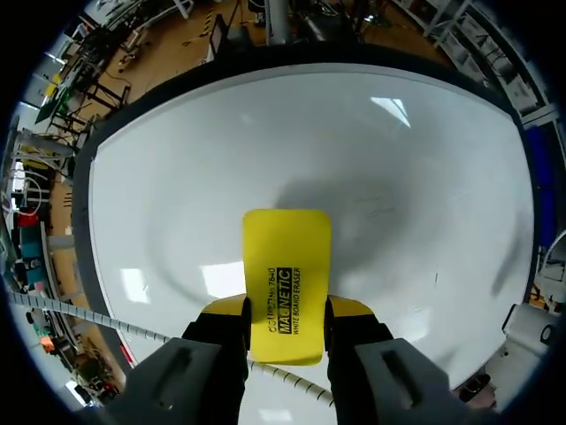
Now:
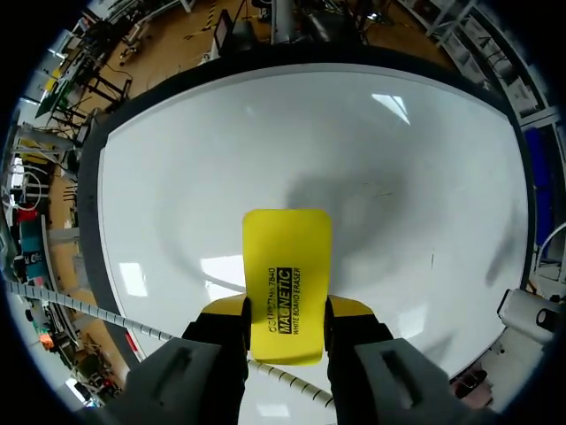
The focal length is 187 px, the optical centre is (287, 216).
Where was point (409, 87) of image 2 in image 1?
[409, 87]
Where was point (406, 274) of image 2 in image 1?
[407, 284]
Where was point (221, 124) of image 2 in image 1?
[214, 129]
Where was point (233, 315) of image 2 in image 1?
on the gripper
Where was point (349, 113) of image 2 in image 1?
[347, 116]
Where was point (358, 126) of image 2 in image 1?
[357, 129]
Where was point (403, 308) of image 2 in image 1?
[404, 319]
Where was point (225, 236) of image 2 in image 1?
[218, 246]
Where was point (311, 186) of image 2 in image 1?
[307, 194]
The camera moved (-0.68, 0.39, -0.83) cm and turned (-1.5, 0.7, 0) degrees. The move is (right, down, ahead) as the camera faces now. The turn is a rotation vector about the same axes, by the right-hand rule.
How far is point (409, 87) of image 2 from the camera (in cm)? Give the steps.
Same point in image 1: (409, 87)
Lens distortion: too large to triangulate
Depth by eye ≈ 15.7 cm
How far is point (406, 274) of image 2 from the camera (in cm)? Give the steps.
Same point in image 1: (407, 284)
Lens distortion: too large to triangulate
Depth by eye ≈ 16.4 cm
